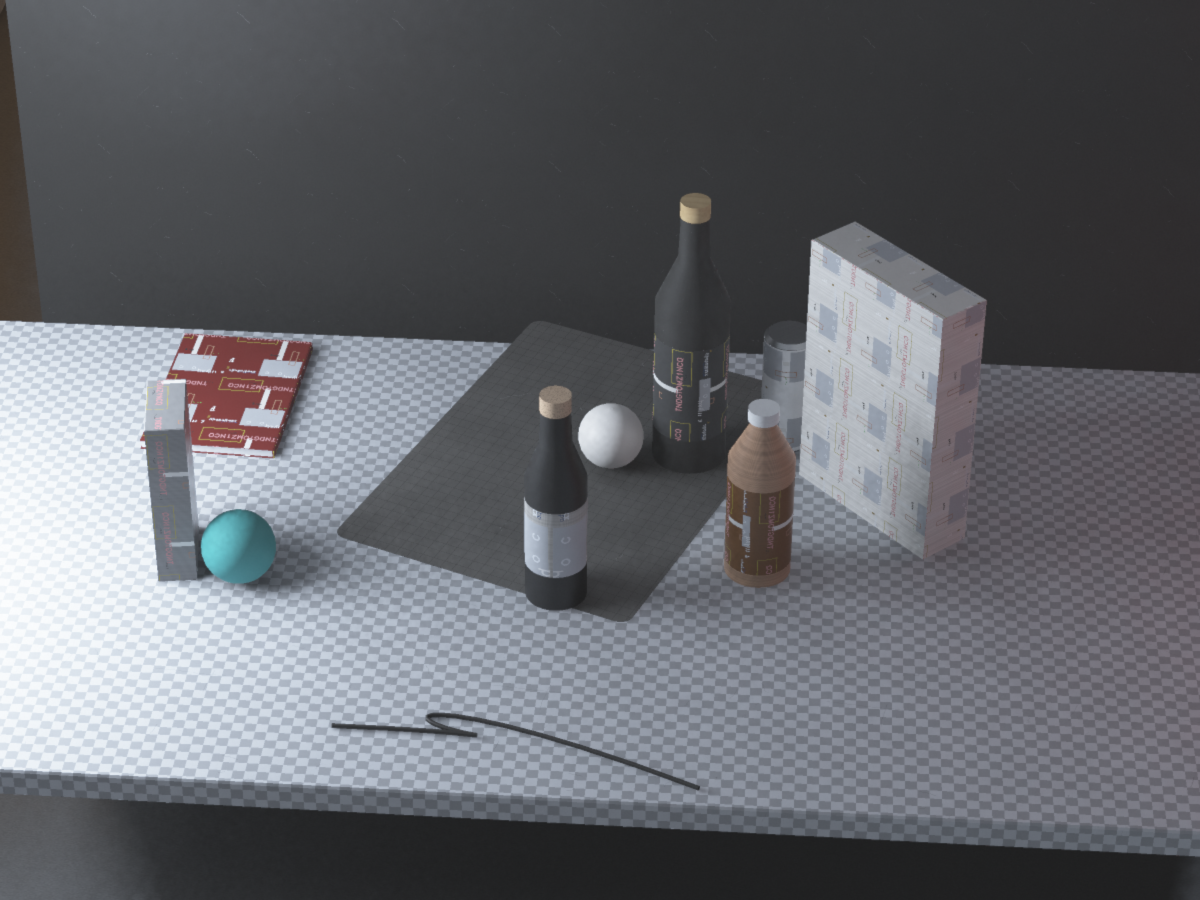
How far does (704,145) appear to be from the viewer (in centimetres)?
352.6

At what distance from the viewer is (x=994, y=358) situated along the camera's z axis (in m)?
3.664

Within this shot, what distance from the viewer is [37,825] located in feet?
12.259

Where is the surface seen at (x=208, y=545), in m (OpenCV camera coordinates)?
(-0.377, 0.092, 2.973)

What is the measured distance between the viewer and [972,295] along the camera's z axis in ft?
9.583

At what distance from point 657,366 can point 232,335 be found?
52.8 cm

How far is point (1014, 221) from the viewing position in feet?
11.663

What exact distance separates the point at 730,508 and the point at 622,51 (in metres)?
0.709

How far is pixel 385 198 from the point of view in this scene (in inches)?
141.60

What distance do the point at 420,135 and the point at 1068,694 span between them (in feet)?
3.601

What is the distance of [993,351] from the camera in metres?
3.658

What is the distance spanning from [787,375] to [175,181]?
86.4 centimetres

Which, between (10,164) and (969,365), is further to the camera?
(10,164)

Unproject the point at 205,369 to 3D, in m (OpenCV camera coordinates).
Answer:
(-0.421, -0.086, 3.299)

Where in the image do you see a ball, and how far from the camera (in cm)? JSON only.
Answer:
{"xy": [610, 435], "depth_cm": 312.7}

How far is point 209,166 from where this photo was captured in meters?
3.589

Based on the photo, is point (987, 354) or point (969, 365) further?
point (987, 354)

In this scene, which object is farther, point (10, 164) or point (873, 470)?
point (10, 164)
